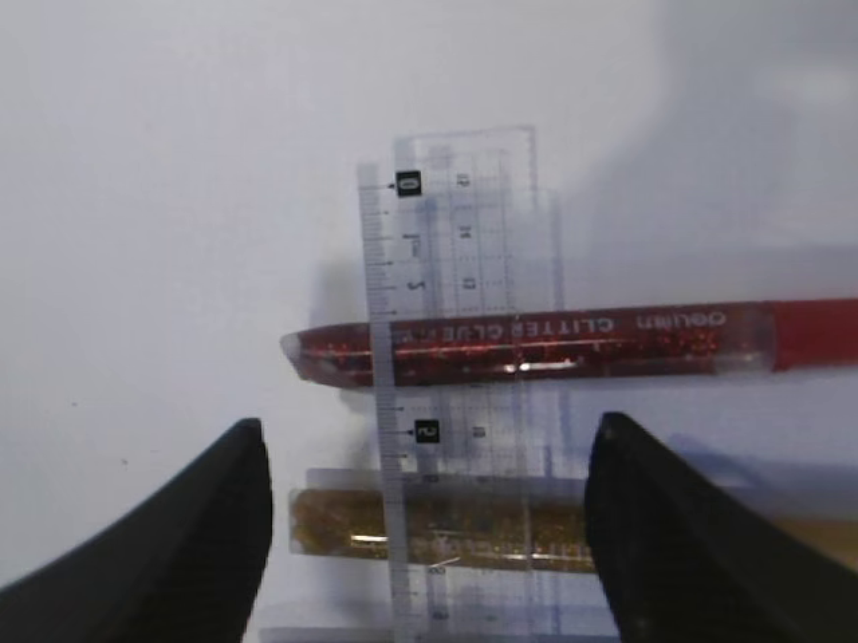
[request] If you cut the photo in half but wanted to keep the red glitter glue pen at (565, 342), which half would you keep, right or left?
[reply] right
[request] Sweeping a ruler's edge bottom-to-top across the picture, which object does it meet first, the red glitter glue pen at (565, 342) or the gold glitter glue pen at (510, 531)?
[reply] the gold glitter glue pen
